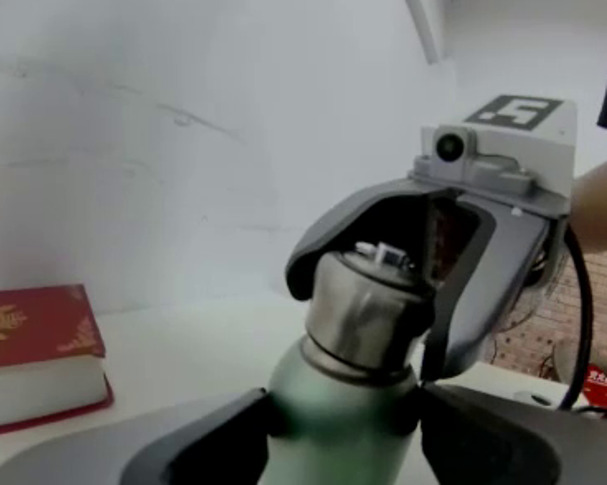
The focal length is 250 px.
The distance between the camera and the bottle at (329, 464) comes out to 3 in.
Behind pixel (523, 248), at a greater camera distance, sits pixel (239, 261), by 15 in.
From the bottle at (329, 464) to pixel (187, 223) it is 14 in.
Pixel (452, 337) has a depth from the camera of 2 in.
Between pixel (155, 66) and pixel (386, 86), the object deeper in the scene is pixel (386, 86).
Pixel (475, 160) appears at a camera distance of 5 in.
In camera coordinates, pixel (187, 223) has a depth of 15 in.
